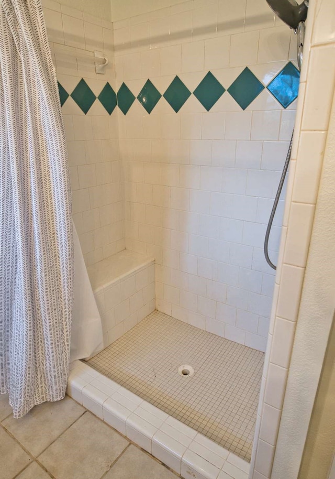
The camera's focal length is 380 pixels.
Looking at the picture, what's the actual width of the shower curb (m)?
Around 0.18 m.

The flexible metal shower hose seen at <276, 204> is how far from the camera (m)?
Around 1.79 m.

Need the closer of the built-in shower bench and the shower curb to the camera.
The shower curb.

